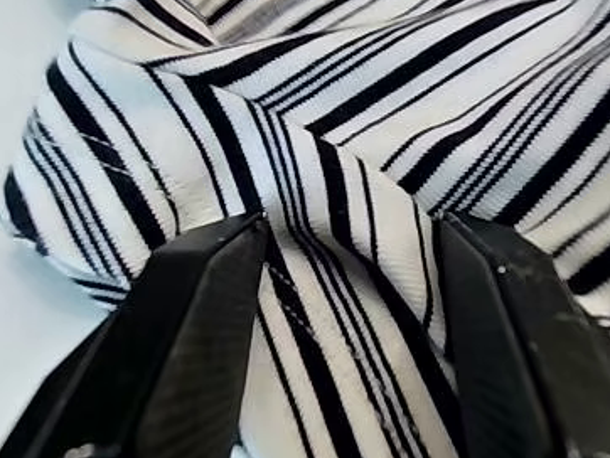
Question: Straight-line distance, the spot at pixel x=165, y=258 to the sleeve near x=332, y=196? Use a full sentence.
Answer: In the real scene, the spot at pixel x=165, y=258 and the sleeve near x=332, y=196 are separated by 1.4 inches, point to point.

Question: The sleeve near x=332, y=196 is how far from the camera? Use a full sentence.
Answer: In this image, the depth of the sleeve near x=332, y=196 is roughly 3.9 inches.

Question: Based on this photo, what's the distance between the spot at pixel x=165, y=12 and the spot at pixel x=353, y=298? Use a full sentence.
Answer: distance from the spot at pixel x=165, y=12 to the spot at pixel x=353, y=298 is roughly 3.2 inches

